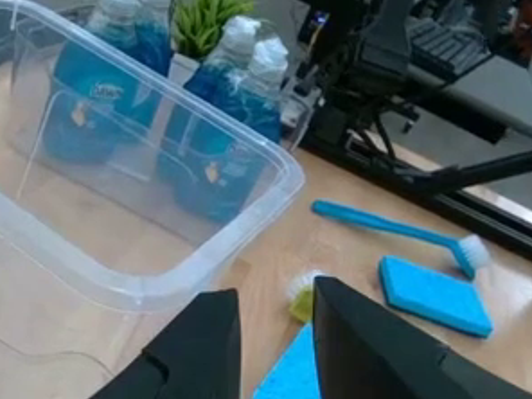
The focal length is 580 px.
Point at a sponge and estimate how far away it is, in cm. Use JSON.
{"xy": [428, 295], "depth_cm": 54.4}
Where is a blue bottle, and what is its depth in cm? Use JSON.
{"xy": [223, 65], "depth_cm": 50.0}
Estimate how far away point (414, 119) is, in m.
1.092
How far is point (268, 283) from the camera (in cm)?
49.7
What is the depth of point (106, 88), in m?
0.441
